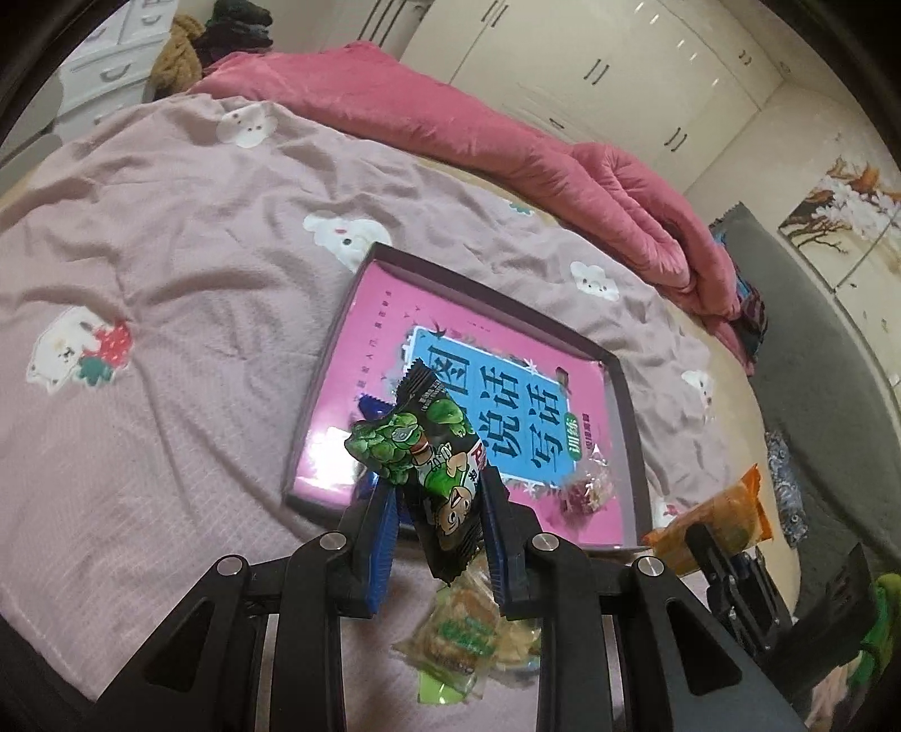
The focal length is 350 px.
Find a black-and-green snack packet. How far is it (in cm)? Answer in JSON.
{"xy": [423, 446], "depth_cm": 10.5}
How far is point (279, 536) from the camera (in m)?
0.161
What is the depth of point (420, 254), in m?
0.348
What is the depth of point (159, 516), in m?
0.131
